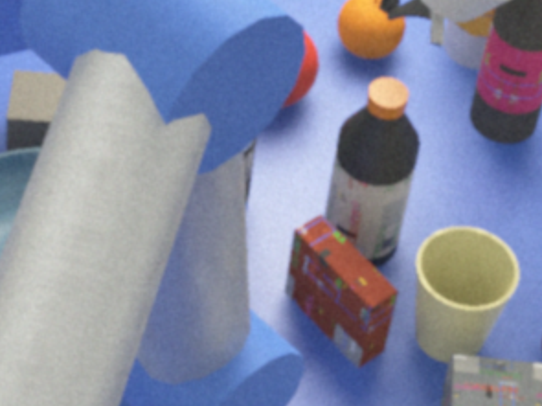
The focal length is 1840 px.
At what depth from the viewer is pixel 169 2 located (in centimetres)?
94.2

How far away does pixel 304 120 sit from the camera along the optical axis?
1572 mm

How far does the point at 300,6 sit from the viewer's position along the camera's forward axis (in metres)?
1.659

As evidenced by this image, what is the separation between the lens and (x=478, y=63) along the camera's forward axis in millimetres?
1623

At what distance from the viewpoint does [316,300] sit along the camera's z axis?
1417 millimetres

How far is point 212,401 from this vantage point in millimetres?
1228

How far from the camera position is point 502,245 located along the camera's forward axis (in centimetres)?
139.3
